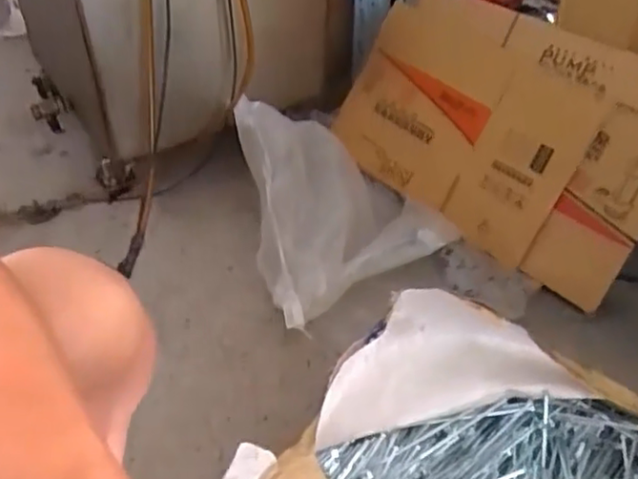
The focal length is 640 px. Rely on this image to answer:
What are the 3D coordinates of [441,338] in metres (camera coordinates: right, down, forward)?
(0.140, 0.113, 0.730)

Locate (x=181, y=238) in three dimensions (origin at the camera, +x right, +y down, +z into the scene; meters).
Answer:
(-0.242, -0.003, 1.126)

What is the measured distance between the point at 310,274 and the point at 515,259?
37.9 cm

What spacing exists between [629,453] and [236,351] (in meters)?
0.567

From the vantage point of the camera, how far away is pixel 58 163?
1409 millimetres

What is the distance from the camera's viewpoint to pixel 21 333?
0.299 m

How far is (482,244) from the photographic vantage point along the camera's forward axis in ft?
3.700

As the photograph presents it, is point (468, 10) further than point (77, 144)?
No

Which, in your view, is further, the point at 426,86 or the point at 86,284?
the point at 426,86

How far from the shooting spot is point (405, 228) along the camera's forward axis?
1.024 m

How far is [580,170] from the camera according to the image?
98.6 cm

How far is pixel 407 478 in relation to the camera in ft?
2.254

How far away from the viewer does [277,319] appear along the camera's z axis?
1.018 metres

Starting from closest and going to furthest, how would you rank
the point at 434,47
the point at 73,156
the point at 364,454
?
the point at 364,454, the point at 434,47, the point at 73,156

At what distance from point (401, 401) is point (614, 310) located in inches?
18.53

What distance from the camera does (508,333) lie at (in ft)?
2.346

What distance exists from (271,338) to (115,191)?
502 millimetres

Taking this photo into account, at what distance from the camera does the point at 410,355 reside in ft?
2.427

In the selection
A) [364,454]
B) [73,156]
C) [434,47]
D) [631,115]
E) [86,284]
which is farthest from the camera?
[73,156]

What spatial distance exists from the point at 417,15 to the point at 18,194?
3.398ft

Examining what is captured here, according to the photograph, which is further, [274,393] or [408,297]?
[274,393]

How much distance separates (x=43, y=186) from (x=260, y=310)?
0.751 m

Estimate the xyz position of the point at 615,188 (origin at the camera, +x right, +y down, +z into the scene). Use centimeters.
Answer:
(45.6, -7.8, 96.7)
